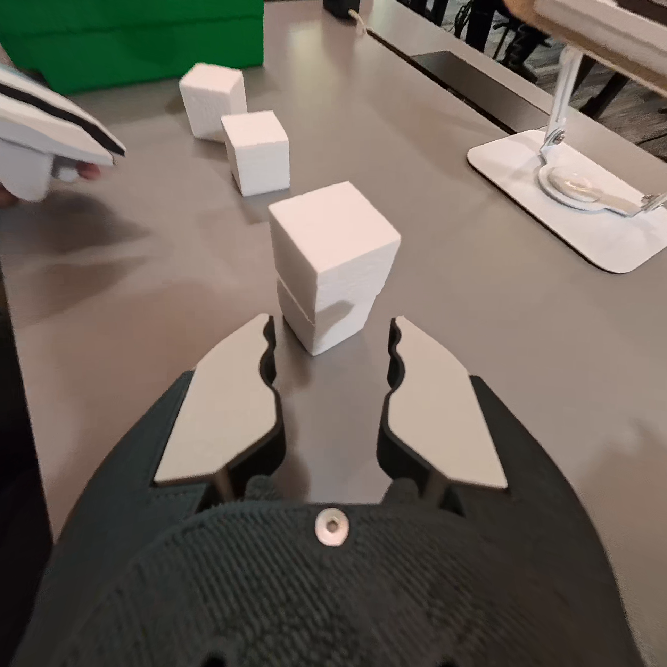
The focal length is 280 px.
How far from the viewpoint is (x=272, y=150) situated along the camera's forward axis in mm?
251

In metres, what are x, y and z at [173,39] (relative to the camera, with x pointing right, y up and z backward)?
(-0.193, 0.356, -0.338)

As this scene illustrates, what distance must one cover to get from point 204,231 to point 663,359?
413mm

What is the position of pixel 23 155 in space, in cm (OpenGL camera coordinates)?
(-20.4, 11.7, -18.4)

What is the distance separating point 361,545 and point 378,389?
0.156 m

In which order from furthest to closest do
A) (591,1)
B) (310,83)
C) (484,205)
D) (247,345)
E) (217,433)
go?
(310,83)
(484,205)
(591,1)
(247,345)
(217,433)

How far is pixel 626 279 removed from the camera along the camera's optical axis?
0.280m

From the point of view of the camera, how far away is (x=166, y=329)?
0.207 metres

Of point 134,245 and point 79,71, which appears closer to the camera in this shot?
point 134,245

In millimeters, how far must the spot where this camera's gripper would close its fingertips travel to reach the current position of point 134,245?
205

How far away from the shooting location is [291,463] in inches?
6.82

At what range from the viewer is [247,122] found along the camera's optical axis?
10.03 inches

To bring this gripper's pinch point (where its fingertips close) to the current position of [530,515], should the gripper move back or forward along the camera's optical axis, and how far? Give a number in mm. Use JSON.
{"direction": "back", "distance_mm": 89}

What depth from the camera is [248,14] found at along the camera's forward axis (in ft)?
1.169

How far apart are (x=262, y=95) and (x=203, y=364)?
43.4 centimetres

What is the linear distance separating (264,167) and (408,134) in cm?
21.9

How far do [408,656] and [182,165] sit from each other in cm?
37.5

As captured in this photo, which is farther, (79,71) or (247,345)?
(79,71)

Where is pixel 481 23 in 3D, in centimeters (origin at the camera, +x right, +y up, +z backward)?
(83.7, 175.3, -158.4)

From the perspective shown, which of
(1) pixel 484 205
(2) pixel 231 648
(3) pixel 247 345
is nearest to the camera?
(2) pixel 231 648

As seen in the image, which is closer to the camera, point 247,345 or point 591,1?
point 247,345

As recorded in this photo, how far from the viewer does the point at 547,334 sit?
0.782 ft

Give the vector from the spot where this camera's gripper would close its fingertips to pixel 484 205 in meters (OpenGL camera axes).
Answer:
(0.170, 0.136, -0.168)

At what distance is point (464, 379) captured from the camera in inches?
3.57

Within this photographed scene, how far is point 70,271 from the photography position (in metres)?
0.221

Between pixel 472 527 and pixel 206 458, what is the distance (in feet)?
0.187

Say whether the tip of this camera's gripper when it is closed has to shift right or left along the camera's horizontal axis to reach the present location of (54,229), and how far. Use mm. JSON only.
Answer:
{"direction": "left", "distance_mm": 237}
